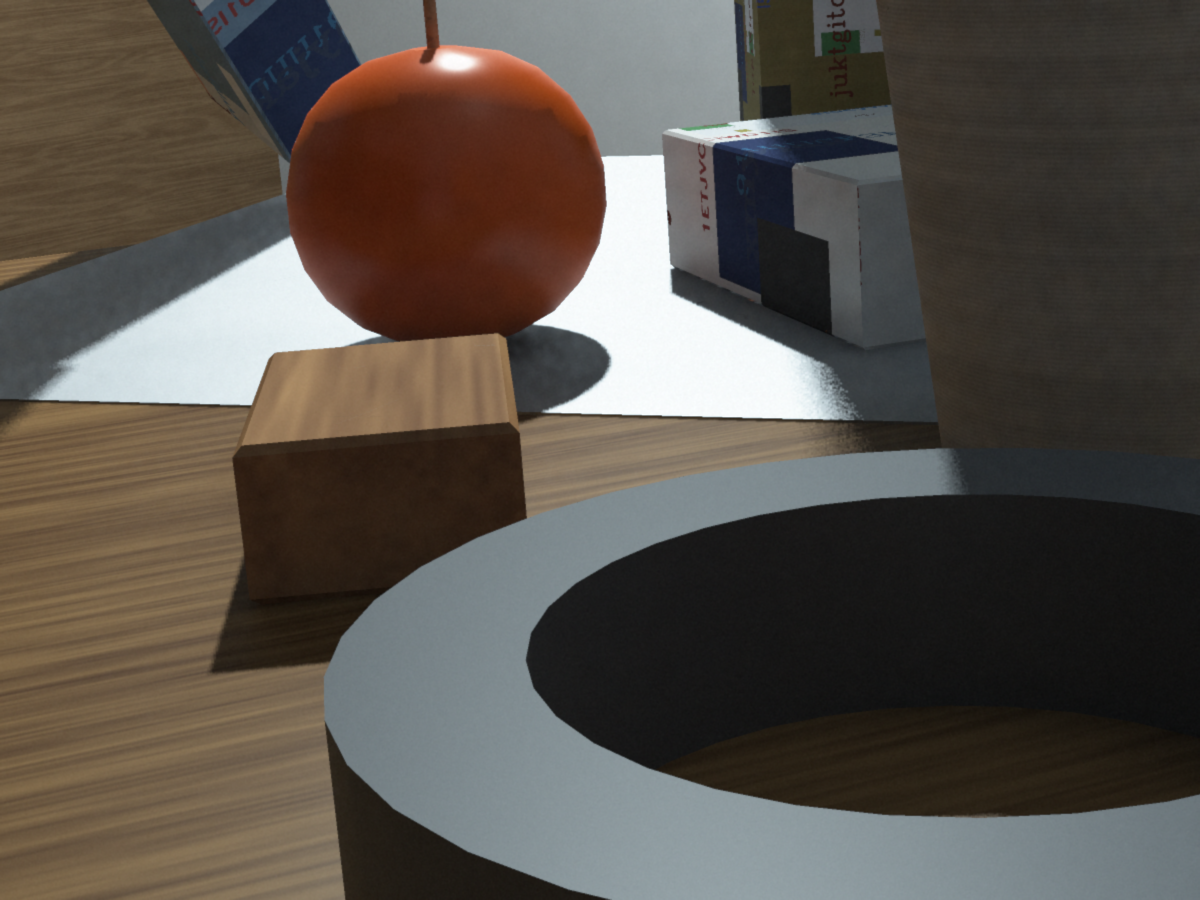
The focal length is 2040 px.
Operator: From where this photo was taken, how far away is the block located at (374, 463)?
Options: 105.4 centimeters | 52.8 centimeters | 26.4 centimeters | 210.5 centimeters
Robot: 26.4 centimeters
Operator: Judge whether the spot at pixel (341, 729) lies more than 9 centimeters away from the camera.
Options: No | Yes
Robot: Yes
Operator: Let me know the depth of the spot at pixel (617, 772).
Options: 142.2 centimeters | 32.4 centimeters | 15.4 centimeters | 67.8 centimeters
Robot: 15.4 centimeters
Operator: What's the z-distance of the spot at pixel (1143, 386) from the camera?
Options: 26.8 centimeters | 17.1 centimeters
Robot: 26.8 centimeters
Operator: What's the camera-distance offset of the spot at pixel (549, 68) beyond the spot at pixel (658, 757)?
Options: 386.8 centimeters | 264.2 centimeters
Robot: 386.8 centimeters
Operator: What's the distance from my viewpoint to the spot at pixel (290, 599)?
Options: 47.1 centimeters | 26.9 centimeters
Robot: 26.9 centimeters
Operator: Any idea how far the spot at pixel (617, 772) is from the block located at (374, 463)?
Options: 7.1 centimeters | 11.6 centimeters | 4.4 centimeters
Robot: 11.6 centimeters
